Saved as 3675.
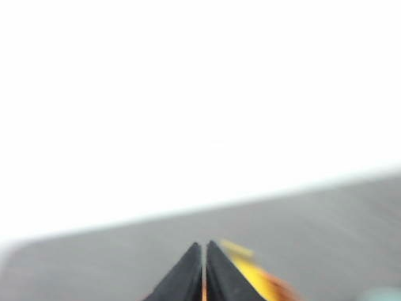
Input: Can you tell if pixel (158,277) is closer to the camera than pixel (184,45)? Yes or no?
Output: yes
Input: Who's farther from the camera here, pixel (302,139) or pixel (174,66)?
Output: Pixel (302,139) is farther.
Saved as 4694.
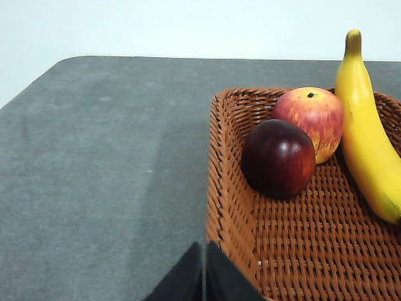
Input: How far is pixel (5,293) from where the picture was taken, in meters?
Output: It's 0.243 meters away.
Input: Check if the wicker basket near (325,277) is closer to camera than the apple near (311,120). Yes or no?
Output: yes
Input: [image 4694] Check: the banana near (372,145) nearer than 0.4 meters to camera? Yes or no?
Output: yes
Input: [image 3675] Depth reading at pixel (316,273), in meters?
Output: 0.581 meters from the camera.
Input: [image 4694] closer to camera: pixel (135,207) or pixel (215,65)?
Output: That would be pixel (135,207).
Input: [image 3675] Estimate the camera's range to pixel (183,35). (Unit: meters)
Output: Maybe 0.700 meters.
